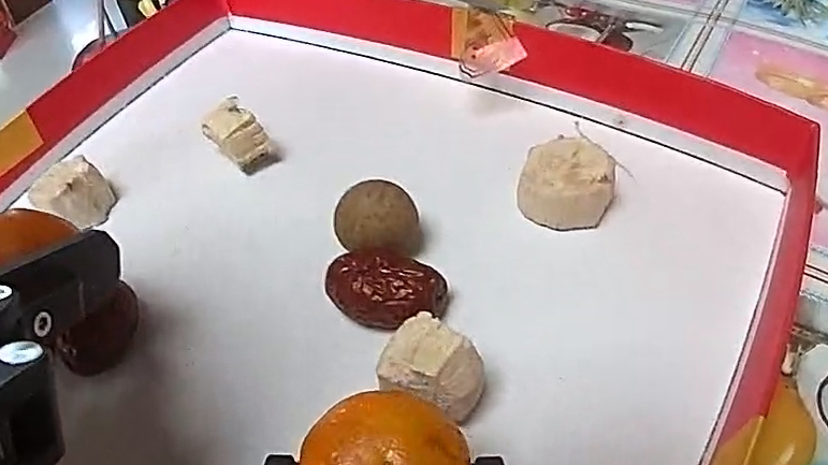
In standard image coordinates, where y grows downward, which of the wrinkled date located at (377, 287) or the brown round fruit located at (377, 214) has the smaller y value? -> the brown round fruit
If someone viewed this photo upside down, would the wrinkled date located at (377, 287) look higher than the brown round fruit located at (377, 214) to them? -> yes
